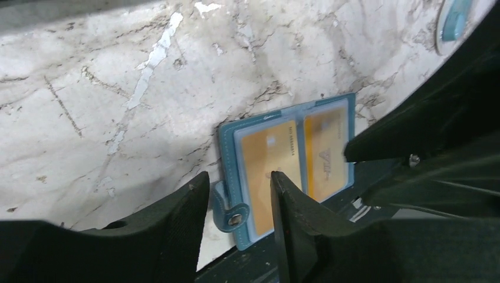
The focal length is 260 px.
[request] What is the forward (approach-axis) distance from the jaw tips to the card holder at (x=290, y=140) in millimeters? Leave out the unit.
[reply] 57
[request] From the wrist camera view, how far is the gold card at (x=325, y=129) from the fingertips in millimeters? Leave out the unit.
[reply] 120
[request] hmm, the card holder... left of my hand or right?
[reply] right
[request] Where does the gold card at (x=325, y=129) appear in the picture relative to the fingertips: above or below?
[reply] above
